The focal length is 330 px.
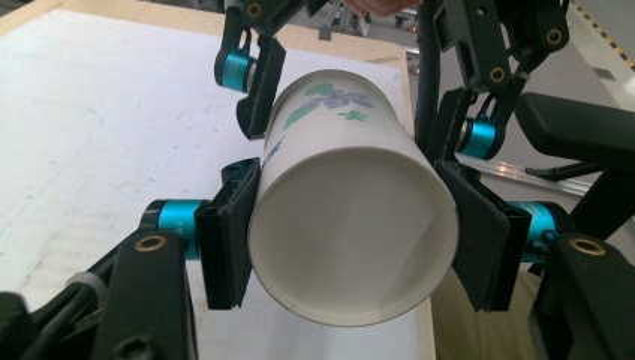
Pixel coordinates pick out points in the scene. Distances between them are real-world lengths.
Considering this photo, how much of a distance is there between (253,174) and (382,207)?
3.6cm

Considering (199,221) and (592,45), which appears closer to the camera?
(199,221)

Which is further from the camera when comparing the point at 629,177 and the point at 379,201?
the point at 629,177

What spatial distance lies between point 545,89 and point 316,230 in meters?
2.029

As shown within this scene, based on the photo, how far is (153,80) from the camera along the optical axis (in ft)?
1.221

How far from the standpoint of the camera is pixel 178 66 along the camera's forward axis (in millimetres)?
396

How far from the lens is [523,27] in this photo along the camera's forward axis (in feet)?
0.403

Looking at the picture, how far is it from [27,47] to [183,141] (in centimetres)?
26.3

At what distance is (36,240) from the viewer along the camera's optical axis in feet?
0.763

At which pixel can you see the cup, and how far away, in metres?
(352, 225), 0.080 metres

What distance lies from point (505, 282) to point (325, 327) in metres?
0.165

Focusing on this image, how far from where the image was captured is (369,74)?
0.435 m

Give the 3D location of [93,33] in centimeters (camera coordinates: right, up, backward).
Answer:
(-29.7, 19.3, -42.6)

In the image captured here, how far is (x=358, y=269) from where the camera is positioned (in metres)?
0.083

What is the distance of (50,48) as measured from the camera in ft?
1.284

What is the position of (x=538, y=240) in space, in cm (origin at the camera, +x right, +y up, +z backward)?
(5.0, -1.4, -7.4)

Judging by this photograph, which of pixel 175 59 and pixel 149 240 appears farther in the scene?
pixel 175 59

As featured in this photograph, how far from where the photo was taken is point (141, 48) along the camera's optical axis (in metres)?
0.414
